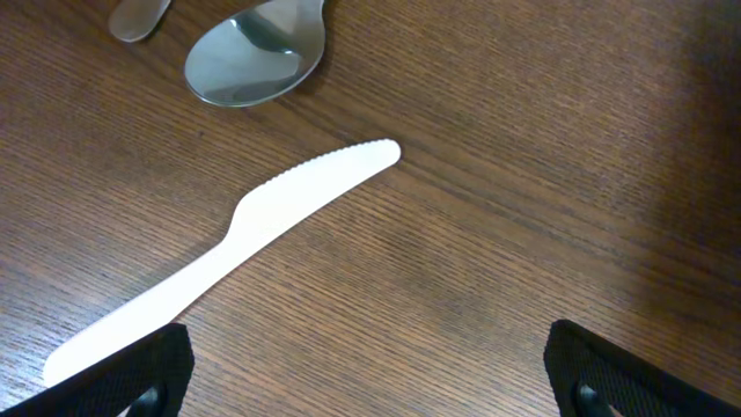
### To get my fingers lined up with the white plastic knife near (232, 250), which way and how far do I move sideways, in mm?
Left: 59 millimetres

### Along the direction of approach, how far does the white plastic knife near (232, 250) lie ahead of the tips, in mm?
65 millimetres

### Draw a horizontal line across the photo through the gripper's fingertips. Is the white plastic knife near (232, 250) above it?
Yes

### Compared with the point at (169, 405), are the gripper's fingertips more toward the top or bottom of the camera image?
Top

